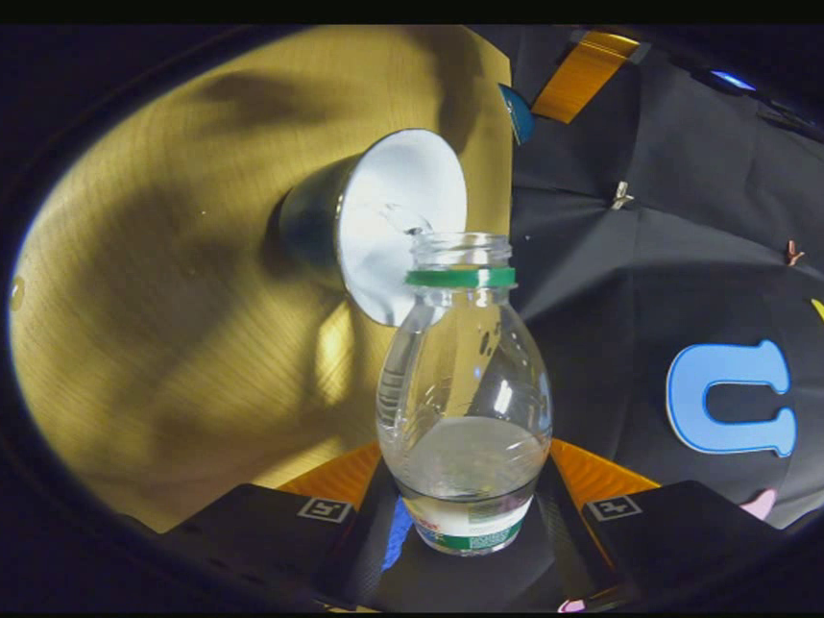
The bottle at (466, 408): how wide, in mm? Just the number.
58
